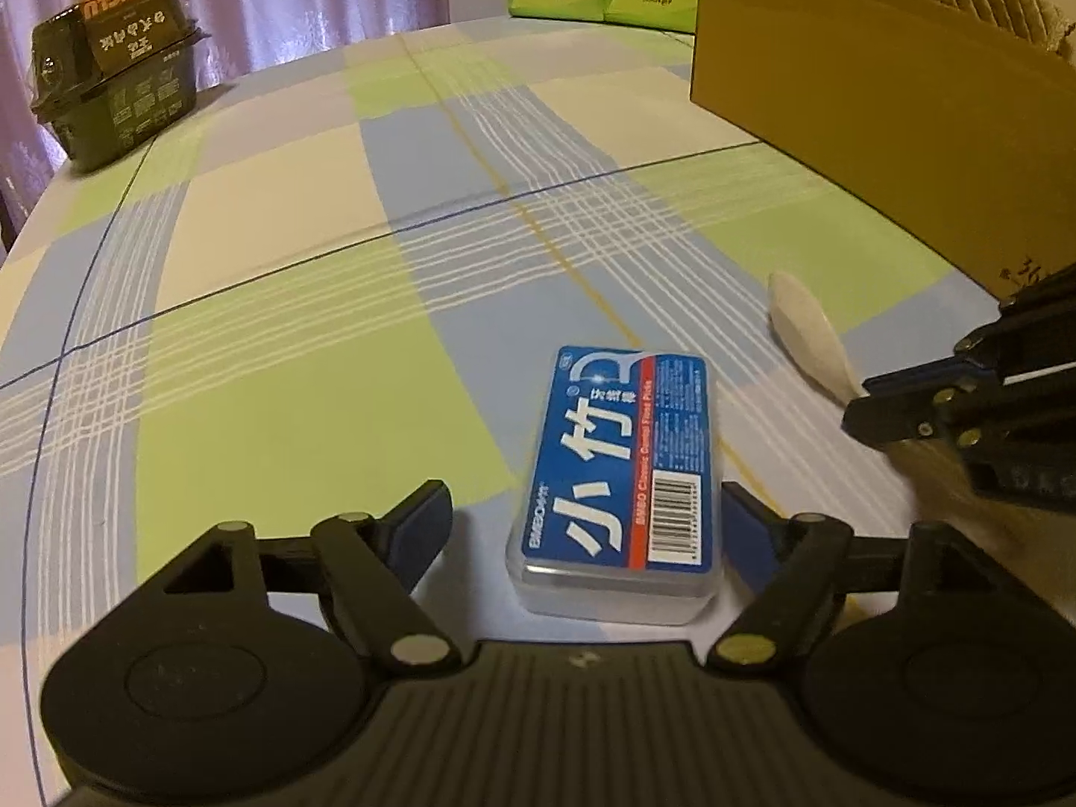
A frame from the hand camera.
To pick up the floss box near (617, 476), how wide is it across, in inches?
Something like 1.9 in.
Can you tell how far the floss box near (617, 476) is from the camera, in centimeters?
Maybe 14.1 cm.
